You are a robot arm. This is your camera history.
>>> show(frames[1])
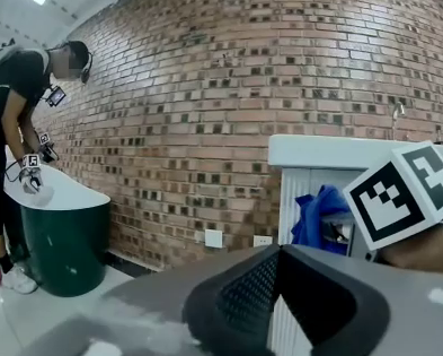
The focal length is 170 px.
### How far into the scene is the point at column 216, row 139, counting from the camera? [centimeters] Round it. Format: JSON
{"estimate_cm": 83}

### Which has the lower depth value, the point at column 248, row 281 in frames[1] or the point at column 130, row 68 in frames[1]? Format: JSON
{"estimate": "point at column 248, row 281 in frames[1]"}

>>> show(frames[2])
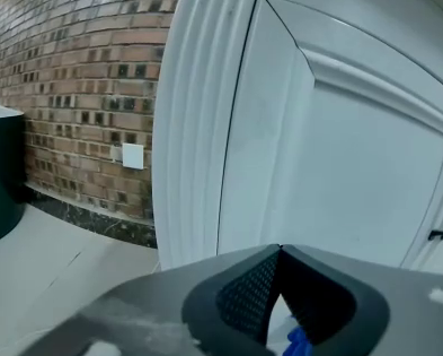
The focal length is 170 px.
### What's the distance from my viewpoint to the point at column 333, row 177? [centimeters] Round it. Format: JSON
{"estimate_cm": 11}

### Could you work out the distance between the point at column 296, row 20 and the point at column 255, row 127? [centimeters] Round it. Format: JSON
{"estimate_cm": 8}

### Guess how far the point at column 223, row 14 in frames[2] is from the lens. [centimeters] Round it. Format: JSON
{"estimate_cm": 8}

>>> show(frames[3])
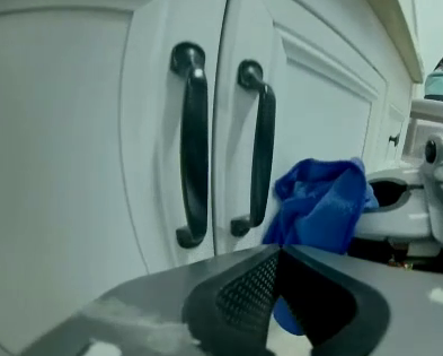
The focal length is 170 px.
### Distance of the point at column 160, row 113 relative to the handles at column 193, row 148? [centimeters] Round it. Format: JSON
{"estimate_cm": 3}

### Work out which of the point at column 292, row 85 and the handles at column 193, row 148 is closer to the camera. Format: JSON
{"estimate": "handles at column 193, row 148"}

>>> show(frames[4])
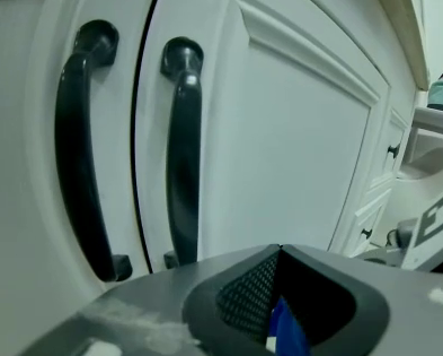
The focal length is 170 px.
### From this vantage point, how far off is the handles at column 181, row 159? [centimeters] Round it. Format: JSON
{"estimate_cm": 6}

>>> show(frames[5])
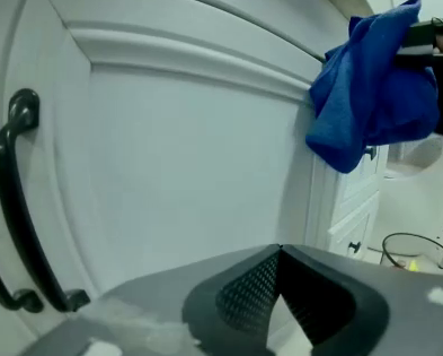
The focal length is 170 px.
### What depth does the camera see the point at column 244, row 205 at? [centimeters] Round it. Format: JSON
{"estimate_cm": 14}

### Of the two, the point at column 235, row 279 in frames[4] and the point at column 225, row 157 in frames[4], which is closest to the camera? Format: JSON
{"estimate": "point at column 235, row 279 in frames[4]"}

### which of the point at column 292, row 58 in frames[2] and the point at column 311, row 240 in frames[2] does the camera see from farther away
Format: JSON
{"estimate": "point at column 311, row 240 in frames[2]"}

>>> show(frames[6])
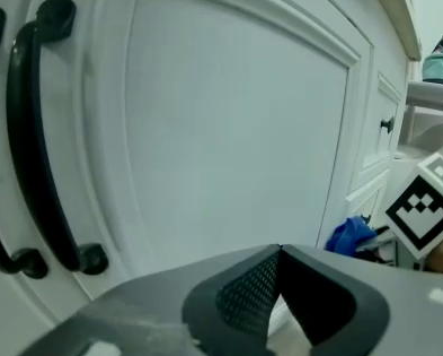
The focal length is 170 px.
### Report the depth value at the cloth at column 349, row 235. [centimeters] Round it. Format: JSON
{"estimate_cm": 18}

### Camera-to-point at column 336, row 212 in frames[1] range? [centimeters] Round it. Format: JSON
{"estimate_cm": 19}

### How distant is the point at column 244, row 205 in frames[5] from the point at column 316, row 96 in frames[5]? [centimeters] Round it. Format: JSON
{"estimate_cm": 12}

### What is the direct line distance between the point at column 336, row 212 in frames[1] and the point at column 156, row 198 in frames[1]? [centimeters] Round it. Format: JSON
{"estimate_cm": 95}

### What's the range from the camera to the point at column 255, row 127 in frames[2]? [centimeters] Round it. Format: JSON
{"estimate_cm": 10}

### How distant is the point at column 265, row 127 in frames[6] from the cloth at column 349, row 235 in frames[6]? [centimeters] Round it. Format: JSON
{"estimate_cm": 19}

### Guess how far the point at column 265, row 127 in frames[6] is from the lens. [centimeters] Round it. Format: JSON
{"estimate_cm": 11}

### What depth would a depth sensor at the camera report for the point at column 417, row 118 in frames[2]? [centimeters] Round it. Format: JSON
{"estimate_cm": 8}

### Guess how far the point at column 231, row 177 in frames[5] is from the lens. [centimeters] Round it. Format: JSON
{"estimate_cm": 13}

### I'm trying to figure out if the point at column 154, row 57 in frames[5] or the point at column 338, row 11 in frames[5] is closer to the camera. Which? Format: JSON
{"estimate": "point at column 154, row 57 in frames[5]"}

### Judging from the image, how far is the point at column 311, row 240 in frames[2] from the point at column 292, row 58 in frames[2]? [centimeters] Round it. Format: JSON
{"estimate_cm": 14}

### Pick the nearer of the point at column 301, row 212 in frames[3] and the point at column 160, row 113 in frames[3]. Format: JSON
{"estimate": "point at column 160, row 113 in frames[3]"}

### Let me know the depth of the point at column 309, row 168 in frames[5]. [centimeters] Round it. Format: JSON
{"estimate_cm": 17}

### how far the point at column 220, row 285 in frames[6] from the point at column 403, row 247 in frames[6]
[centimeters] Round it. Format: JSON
{"estimate_cm": 20}

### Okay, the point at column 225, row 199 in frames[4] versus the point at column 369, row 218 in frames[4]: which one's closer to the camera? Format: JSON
{"estimate": "point at column 225, row 199 in frames[4]"}

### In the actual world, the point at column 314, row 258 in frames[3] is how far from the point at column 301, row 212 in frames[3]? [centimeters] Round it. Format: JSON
{"estimate_cm": 4}

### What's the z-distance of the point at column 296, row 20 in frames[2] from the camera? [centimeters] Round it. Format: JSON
{"estimate_cm": 7}

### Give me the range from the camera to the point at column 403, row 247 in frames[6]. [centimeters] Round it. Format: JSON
{"estimate_cm": 11}

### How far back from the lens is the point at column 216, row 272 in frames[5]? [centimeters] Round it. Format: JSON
{"estimate_cm": 8}

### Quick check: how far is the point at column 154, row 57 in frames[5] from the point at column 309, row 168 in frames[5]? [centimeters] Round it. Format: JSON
{"estimate_cm": 17}

